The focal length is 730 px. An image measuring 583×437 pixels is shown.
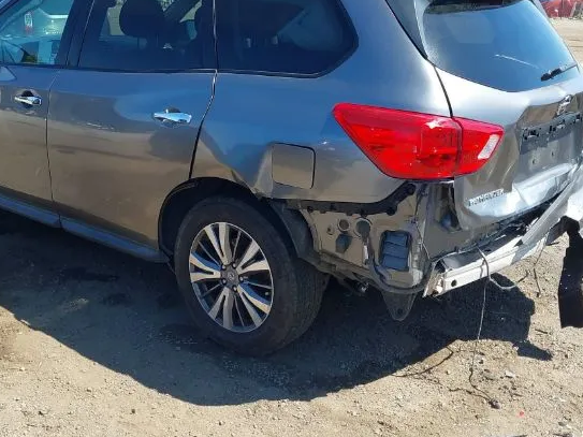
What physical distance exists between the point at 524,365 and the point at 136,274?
2.35 metres

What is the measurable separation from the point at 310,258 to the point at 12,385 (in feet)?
5.00

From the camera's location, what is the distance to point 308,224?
3270mm

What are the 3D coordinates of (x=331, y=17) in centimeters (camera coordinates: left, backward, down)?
(-18, -325, -90)

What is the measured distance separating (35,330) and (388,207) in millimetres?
2088

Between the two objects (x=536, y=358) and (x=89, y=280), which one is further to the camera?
(x=89, y=280)

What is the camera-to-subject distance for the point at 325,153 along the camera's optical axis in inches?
122

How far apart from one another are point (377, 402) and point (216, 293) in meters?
0.96

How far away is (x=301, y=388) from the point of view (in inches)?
137

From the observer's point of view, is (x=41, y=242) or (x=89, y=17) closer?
(x=89, y=17)

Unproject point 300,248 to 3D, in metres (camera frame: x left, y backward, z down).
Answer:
(-0.04, -3.30, 0.13)

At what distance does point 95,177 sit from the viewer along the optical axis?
4.03m

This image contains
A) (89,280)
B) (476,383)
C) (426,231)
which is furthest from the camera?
(89,280)

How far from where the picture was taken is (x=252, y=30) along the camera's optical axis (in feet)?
11.5

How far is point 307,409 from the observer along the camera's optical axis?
10.9 ft

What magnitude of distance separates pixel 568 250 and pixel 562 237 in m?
0.12

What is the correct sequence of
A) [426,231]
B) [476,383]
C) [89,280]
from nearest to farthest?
[426,231], [476,383], [89,280]

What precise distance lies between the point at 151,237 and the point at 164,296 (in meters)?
0.56

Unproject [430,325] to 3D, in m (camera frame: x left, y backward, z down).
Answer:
(-0.75, -4.09, 0.58)

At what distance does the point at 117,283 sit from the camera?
177 inches

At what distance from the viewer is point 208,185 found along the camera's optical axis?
3.62 m

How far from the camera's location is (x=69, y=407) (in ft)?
10.8

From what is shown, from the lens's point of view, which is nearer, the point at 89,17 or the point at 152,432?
the point at 152,432
